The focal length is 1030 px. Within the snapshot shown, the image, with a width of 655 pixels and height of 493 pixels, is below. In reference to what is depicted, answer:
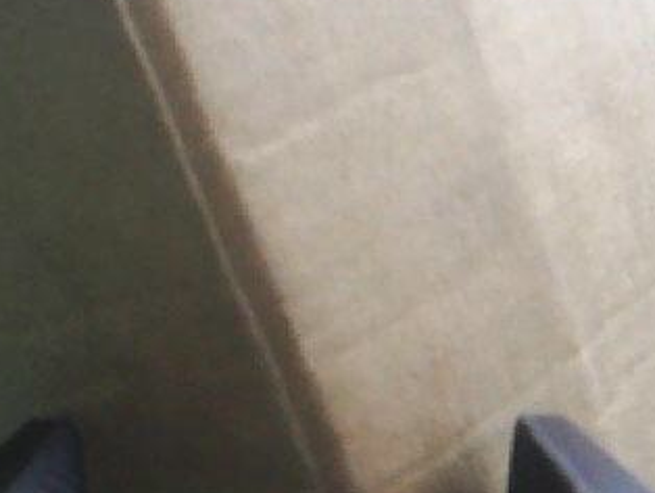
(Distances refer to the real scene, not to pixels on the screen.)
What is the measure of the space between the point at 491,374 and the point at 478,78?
0.039 meters

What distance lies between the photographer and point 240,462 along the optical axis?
110 millimetres

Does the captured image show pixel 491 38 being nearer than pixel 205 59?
No

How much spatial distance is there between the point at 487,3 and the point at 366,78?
0.031 metres

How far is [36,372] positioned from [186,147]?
0.035 m

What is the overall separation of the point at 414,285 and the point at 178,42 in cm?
4.1

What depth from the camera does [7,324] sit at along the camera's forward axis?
4.55 inches

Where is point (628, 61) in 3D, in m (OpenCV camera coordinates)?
(0.049, -0.030, 0.171)

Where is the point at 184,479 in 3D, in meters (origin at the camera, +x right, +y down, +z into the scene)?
(-0.016, 0.026, 0.114)

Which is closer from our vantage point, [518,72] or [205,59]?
[205,59]

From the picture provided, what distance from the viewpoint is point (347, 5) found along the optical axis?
0.118 m

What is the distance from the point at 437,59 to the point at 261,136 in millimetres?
34

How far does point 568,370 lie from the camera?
14.5 centimetres

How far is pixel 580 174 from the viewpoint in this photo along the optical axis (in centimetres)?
15.4

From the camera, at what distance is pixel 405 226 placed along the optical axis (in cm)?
12.1

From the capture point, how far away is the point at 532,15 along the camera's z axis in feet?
0.489

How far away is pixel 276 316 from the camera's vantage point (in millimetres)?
105

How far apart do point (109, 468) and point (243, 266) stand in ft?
0.104

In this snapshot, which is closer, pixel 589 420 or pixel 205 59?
pixel 205 59

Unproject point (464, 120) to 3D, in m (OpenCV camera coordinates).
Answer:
(0.018, -0.016, 0.133)

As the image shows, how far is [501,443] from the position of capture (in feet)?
0.427
